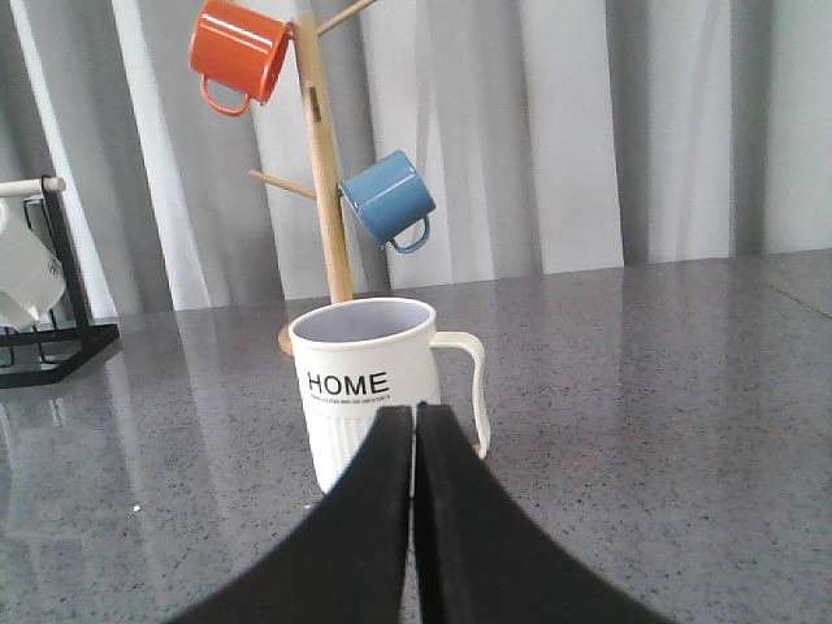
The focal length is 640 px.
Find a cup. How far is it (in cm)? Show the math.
Position in the image: (388, 195)
Edge pixels: (364, 225), (425, 186)
Size in pixels = √((425 - 364)² + (225 - 186)²) = 72 px
Physical size ≈ 6.8 cm
Distance = focal length × physical size / size in pixels = 640 × 6.8 / 72 = 60.4 cm
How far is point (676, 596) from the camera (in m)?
0.267
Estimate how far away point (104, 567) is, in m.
0.323
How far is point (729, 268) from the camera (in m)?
0.718
